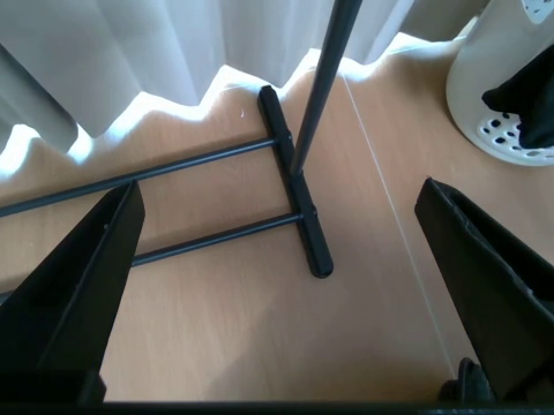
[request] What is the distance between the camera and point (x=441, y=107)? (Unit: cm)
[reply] 84.4
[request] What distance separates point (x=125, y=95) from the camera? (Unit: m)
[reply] 0.718
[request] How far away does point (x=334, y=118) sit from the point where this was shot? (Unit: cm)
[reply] 82.1
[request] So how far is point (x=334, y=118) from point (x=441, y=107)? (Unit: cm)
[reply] 23.8
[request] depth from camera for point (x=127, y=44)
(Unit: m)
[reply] 0.598
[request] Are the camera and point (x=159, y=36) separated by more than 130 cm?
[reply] no
